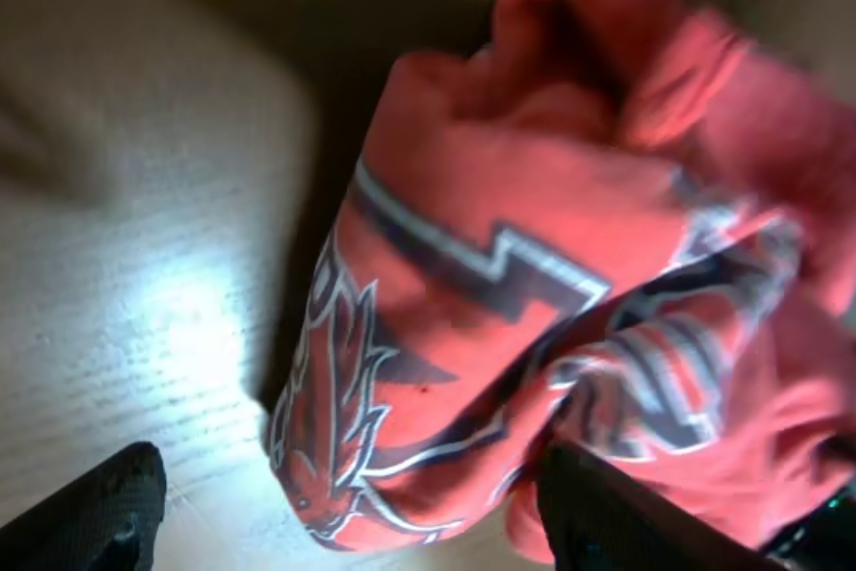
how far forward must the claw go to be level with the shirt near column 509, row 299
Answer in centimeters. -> 3.0 centimeters.
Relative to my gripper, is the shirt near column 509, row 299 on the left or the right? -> Right.
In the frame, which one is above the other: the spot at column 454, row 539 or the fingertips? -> The fingertips.
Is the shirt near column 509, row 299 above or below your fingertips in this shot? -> Above.
